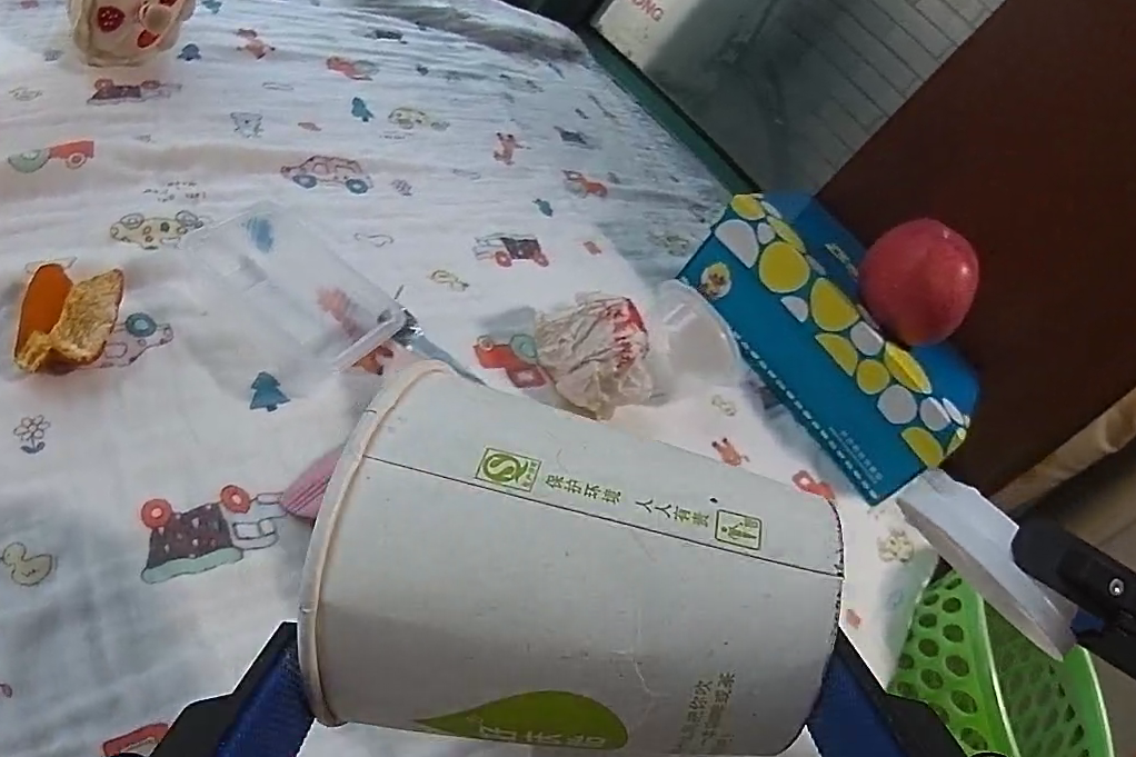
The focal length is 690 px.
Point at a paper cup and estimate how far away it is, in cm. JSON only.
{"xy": [532, 574], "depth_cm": 10.3}
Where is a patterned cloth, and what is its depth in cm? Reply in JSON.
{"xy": [100, 514], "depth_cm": 18.2}
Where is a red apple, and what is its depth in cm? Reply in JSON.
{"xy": [922, 272], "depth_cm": 37.9}
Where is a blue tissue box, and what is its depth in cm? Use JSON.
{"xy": [890, 408], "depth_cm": 40.5}
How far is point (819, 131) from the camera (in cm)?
114.0
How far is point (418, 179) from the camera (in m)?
0.386
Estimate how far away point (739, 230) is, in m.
0.432
